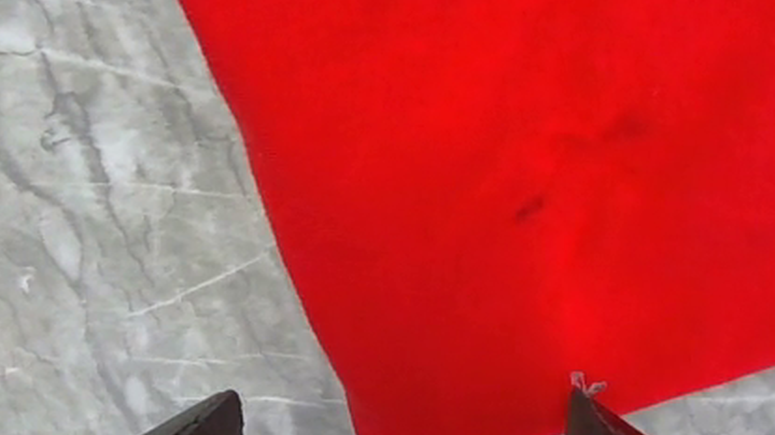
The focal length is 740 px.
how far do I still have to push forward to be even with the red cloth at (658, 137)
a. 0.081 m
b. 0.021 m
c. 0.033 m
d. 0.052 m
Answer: c. 0.033 m
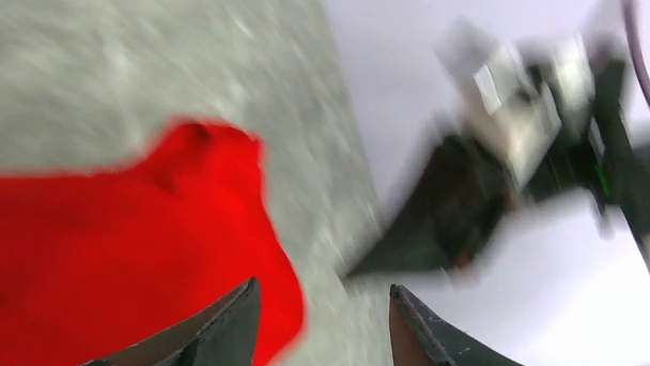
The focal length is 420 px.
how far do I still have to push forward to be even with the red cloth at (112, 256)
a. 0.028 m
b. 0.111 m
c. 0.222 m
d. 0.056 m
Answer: d. 0.056 m
